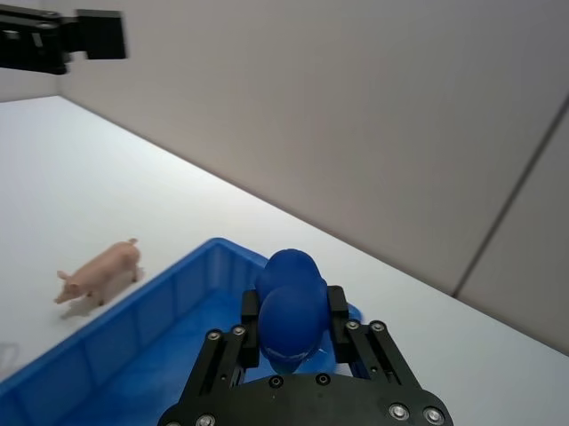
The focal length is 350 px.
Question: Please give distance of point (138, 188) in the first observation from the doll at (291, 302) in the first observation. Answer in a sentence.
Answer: The Euclidean distance from point (138, 188) in the first observation to the doll at (291, 302) in the first observation measures 48.2 centimetres.

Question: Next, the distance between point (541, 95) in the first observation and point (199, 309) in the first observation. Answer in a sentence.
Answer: Between point (541, 95) in the first observation and point (199, 309) in the first observation, the distance is 40.9 centimetres.

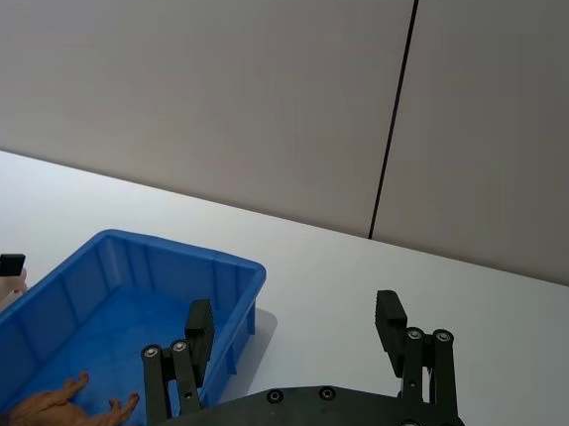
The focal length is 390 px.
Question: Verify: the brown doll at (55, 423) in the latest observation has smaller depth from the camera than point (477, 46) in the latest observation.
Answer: Yep.

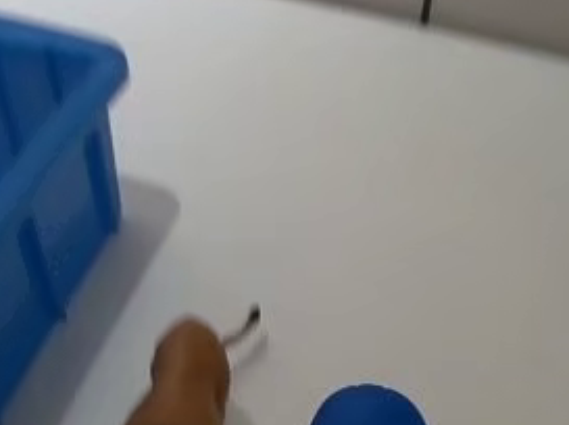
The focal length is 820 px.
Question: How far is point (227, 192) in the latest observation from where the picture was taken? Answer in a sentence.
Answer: Point (227, 192) in the latest observation sits 35.2 centimetres from the camera.

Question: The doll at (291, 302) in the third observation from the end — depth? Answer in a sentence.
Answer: Along the camera's viewing axis, the doll at (291, 302) in the third observation from the end is 14.9 centimetres out.

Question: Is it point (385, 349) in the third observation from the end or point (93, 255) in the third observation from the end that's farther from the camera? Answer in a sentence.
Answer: Between point (385, 349) in the third observation from the end and point (93, 255) in the third observation from the end, the one lying at greater depth is point (93, 255) in the third observation from the end.

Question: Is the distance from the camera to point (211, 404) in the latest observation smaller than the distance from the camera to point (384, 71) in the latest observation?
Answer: Yep.

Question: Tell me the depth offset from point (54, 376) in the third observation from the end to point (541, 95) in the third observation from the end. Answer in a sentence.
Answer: Measured from the camera, point (541, 95) in the third observation from the end sits behind point (54, 376) in the third observation from the end by 9.3 centimetres.

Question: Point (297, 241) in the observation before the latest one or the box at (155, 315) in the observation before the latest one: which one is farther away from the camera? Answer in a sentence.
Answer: Given point (297, 241) in the observation before the latest one and the box at (155, 315) in the observation before the latest one, the farther one from the lens is point (297, 241) in the observation before the latest one.

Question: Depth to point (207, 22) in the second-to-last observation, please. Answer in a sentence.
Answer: Judging by eye, point (207, 22) in the second-to-last observation is 46.2 centimetres from the camera.

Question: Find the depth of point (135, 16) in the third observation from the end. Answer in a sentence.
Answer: The estimated depth of point (135, 16) in the third observation from the end from the camera is 60.5 centimetres.

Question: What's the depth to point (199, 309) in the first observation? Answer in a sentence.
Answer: The camera sees point (199, 309) in the first observation at a depth of 37.6 centimetres.

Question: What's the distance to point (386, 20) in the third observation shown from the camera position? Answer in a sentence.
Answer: The camera is separated from point (386, 20) in the third observation shown by 46.7 centimetres.

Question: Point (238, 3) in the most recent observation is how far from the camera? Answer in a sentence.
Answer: The z-distance from the camera to point (238, 3) in the most recent observation is 46.0 centimetres.

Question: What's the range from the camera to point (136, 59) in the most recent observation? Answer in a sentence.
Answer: Relative to the camera, point (136, 59) in the most recent observation sits at a depth of 42.3 centimetres.

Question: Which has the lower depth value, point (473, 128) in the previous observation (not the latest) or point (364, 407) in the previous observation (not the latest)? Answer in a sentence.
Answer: Looking at point (473, 128) in the previous observation (not the latest) and point (364, 407) in the previous observation (not the latest), what sits nearer the lens is point (364, 407) in the previous observation (not the latest).

